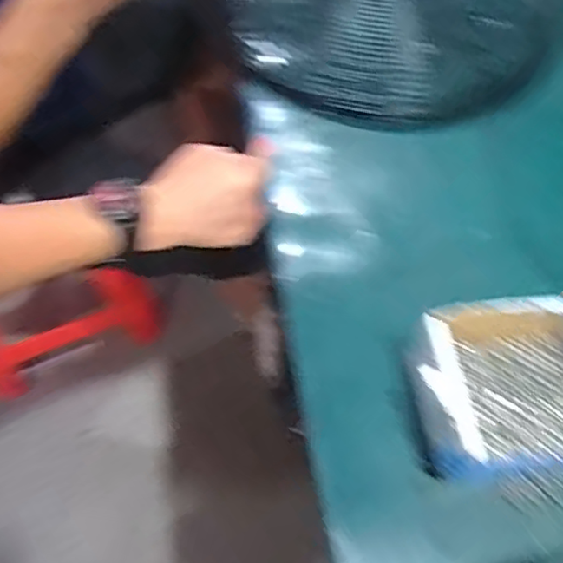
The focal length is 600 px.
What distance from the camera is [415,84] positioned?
60.5 cm

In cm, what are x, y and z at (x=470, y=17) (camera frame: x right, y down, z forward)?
(21.4, -29.8, 65.5)

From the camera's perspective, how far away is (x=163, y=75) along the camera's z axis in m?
1.067

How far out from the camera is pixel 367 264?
548 millimetres

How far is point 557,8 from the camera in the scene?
2.212 ft

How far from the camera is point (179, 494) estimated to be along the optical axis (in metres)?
1.108

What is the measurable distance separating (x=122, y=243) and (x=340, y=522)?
0.269 metres

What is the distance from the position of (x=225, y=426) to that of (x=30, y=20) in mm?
766

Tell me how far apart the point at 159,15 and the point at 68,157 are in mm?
311

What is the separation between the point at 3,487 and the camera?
1142 mm

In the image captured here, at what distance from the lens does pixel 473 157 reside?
603 millimetres

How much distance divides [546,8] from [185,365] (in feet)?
2.740

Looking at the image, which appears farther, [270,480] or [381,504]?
[270,480]

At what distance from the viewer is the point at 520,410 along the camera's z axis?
449 millimetres

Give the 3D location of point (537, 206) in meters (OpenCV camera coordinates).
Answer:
(0.257, -0.076, 0.591)

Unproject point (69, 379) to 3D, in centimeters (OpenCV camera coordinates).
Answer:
(-42.5, 19.5, 125.0)

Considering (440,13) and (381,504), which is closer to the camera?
(381,504)

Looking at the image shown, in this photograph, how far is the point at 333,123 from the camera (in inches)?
23.08

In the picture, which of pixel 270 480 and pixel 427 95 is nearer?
pixel 427 95

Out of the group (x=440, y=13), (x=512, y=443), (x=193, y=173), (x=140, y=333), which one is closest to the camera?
(x=512, y=443)

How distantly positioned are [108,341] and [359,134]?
86.1 cm

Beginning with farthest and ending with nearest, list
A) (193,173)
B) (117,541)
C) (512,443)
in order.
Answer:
(117,541) > (193,173) > (512,443)

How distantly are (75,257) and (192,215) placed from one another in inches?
3.86
